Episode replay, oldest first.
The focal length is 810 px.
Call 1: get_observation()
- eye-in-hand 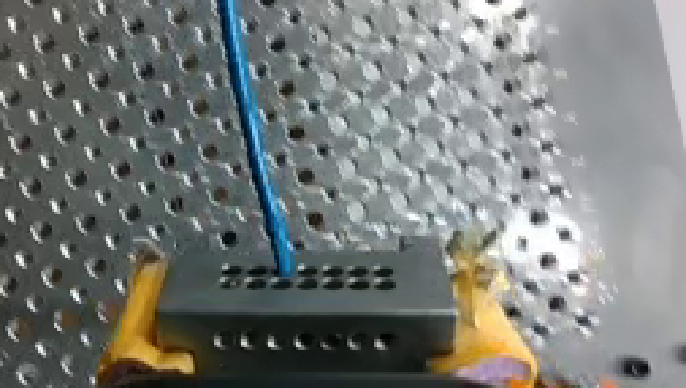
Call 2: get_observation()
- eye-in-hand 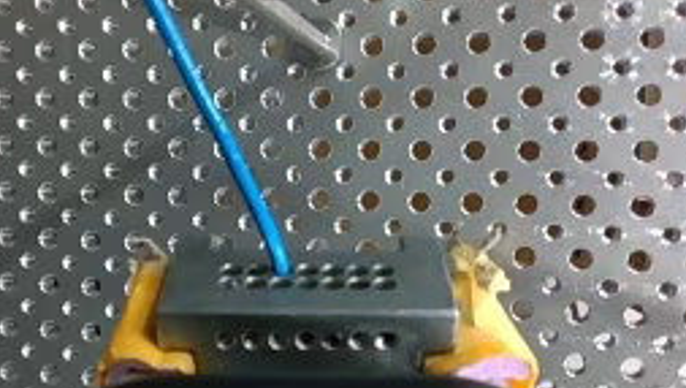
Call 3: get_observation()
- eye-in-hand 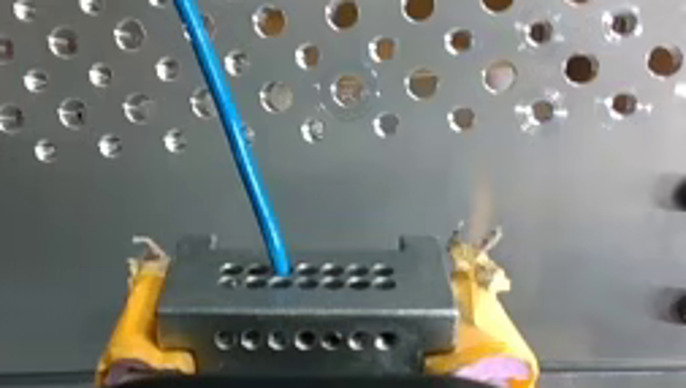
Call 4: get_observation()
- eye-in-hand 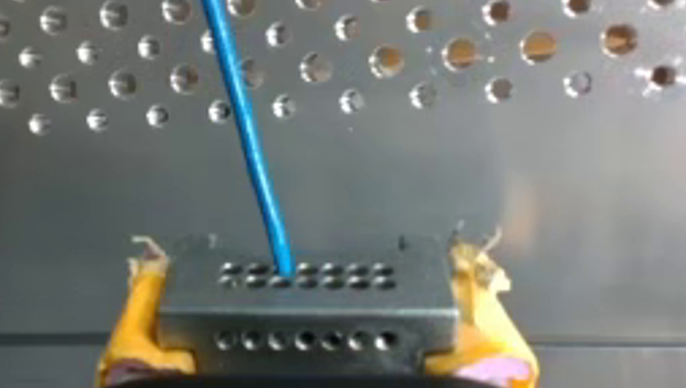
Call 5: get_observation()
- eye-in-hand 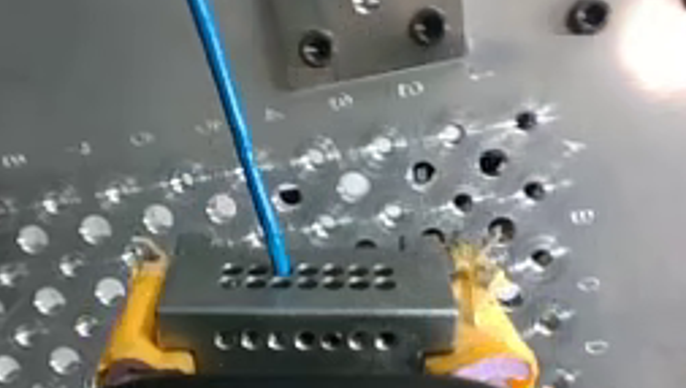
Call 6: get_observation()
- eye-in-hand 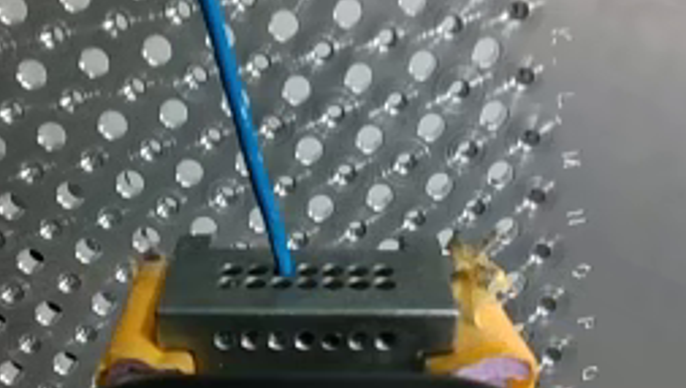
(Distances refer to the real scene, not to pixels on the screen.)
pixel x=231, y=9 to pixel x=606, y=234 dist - 14.5 centimetres
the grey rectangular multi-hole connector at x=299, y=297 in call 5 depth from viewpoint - 11.8 centimetres
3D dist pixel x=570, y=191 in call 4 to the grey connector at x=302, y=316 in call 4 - 12.6 centimetres
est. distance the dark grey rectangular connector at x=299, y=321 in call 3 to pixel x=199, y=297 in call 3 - 1.6 centimetres
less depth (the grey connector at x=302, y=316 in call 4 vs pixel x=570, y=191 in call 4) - the grey connector at x=302, y=316 in call 4
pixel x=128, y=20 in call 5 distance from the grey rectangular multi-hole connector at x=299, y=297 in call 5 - 14.5 centimetres
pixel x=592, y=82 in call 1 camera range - 38.2 centimetres
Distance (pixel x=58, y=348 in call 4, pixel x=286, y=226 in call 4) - 9.1 centimetres
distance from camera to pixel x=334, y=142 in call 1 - 37.1 centimetres
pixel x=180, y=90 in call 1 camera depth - 36.5 centimetres
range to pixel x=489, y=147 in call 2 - 31.2 centimetres
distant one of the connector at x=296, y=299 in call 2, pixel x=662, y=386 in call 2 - pixel x=662, y=386 in call 2
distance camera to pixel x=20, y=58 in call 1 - 36.0 centimetres
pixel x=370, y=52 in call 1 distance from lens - 37.3 centimetres
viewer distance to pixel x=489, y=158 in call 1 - 37.6 centimetres
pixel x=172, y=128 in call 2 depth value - 33.5 centimetres
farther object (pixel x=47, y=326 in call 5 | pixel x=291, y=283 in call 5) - pixel x=47, y=326 in call 5
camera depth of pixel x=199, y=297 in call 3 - 11.9 centimetres
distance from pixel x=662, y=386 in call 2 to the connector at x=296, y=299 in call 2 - 22.9 centimetres
